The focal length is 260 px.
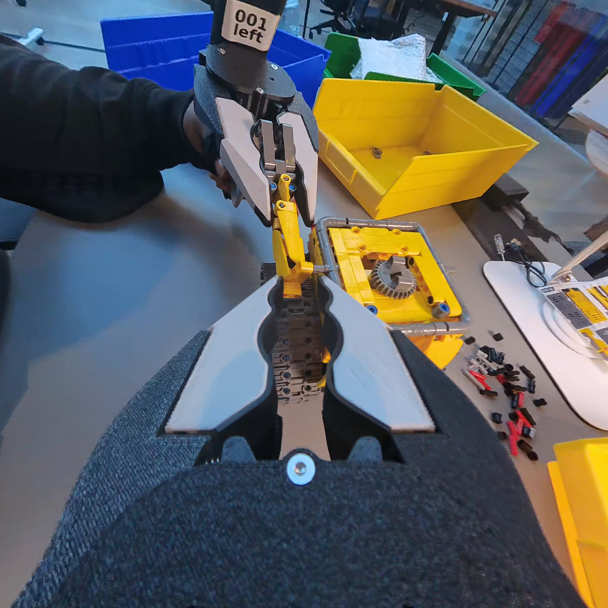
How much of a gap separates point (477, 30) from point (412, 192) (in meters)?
6.13

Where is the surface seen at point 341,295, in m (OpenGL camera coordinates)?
(0.017, 0.004, -0.116)

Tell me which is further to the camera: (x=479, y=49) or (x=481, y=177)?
(x=479, y=49)

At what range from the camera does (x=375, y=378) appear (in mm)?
76

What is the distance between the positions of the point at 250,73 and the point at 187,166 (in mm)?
210

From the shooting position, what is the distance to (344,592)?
3.8cm

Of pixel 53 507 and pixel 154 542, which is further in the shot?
pixel 53 507

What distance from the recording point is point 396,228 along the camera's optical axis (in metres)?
0.19

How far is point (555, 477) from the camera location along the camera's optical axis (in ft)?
0.72

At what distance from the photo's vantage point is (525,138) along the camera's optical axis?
1.355 feet

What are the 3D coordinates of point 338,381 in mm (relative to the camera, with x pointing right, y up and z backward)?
(10, -23, -75)

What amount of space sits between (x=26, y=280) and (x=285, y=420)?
0.874 ft

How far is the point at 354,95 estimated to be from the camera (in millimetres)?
411

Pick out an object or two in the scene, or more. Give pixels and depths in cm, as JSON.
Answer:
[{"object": "grey axle", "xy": [317, 268], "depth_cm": 15.4}, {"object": "blue bin", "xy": [158, 42], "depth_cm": 39.5}]

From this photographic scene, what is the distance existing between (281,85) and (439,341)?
0.24 metres

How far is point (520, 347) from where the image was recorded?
30.2 centimetres

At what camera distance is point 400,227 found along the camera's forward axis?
19.1 centimetres

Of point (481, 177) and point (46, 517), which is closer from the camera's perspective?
point (46, 517)
